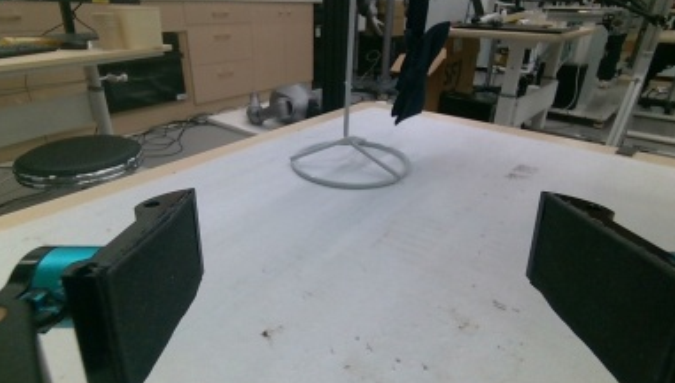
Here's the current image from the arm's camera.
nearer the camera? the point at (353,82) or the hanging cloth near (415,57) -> The hanging cloth near (415,57)
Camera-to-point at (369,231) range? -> Roughly 32.3 cm
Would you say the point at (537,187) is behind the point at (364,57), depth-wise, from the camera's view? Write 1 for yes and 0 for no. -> 0
